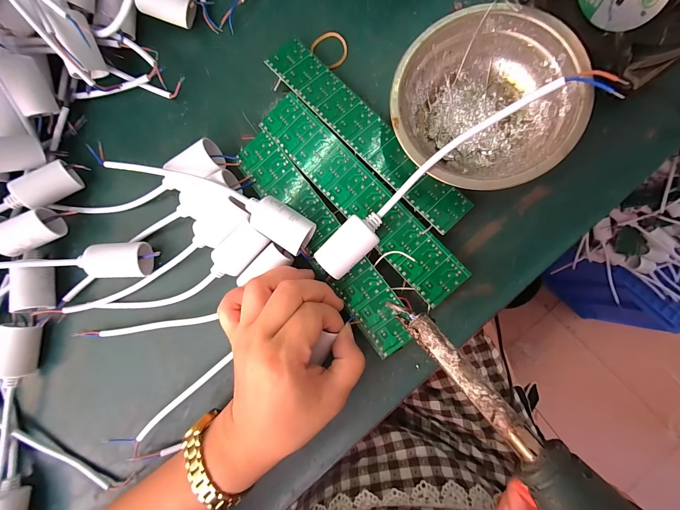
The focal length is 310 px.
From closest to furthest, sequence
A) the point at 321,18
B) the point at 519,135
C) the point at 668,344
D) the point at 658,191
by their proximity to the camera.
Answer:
1. the point at 519,135
2. the point at 321,18
3. the point at 658,191
4. the point at 668,344

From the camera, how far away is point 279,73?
0.835 ft

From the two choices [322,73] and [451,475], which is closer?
[322,73]

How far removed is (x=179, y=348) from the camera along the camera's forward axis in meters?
0.265

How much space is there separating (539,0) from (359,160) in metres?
0.189

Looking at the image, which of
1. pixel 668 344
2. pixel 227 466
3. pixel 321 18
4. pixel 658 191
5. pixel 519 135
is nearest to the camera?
pixel 227 466

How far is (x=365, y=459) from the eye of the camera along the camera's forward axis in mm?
308

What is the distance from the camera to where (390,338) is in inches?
9.24

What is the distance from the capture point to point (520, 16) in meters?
0.212

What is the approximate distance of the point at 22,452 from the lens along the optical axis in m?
0.275

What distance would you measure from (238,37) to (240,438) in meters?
0.331

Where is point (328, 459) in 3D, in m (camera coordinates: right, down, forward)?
(-0.009, 0.164, 0.245)

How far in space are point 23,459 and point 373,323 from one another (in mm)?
338

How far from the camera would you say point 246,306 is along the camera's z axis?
0.211 meters

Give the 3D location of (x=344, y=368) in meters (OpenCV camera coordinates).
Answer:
(0.003, 0.078, 0.210)

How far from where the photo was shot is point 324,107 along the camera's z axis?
248 millimetres

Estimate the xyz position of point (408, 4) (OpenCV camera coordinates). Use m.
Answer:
(0.059, -0.216, 0.264)

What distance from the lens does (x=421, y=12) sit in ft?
0.860

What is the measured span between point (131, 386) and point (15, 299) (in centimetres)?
12.0

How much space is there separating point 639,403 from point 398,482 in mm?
1010

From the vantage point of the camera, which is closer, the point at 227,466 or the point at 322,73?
the point at 227,466

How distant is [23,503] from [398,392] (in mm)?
337

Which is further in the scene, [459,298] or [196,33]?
[196,33]
